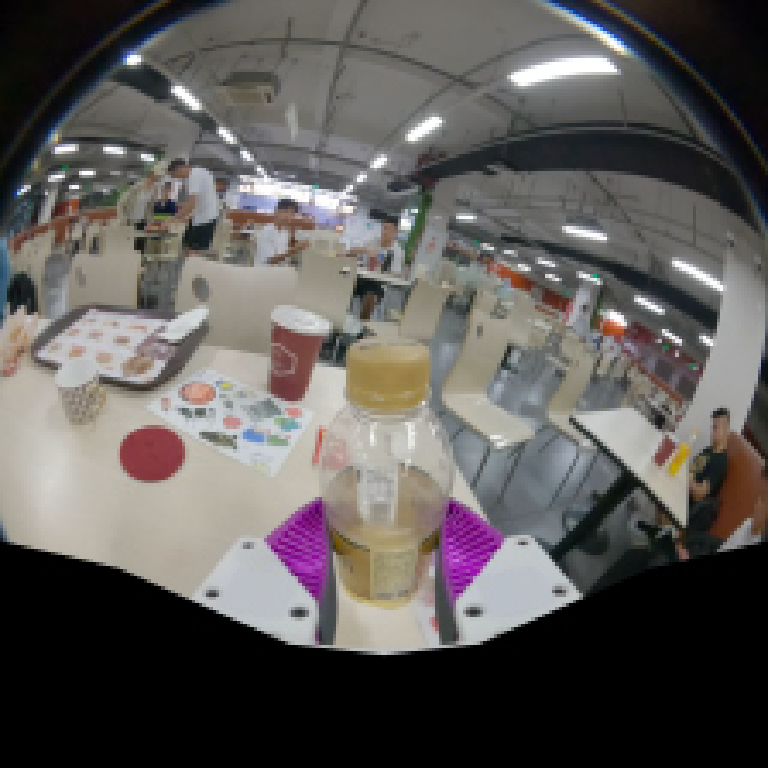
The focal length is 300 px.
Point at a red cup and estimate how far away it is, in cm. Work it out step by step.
Location: (300, 351)
Opposite edges: (273, 352), (318, 354)
Size in pixels = √((318 − 273)² + (354 − 352)²) = 45 px
True size ≈ 6.4 cm
Depth = focal length × true size / size in pixels = 300 × 6.4 / 45 = 42.7 cm
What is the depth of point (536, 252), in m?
6.98
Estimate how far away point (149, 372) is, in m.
0.36
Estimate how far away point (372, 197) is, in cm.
663.8
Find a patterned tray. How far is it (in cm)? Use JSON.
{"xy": [234, 420], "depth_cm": 35.9}
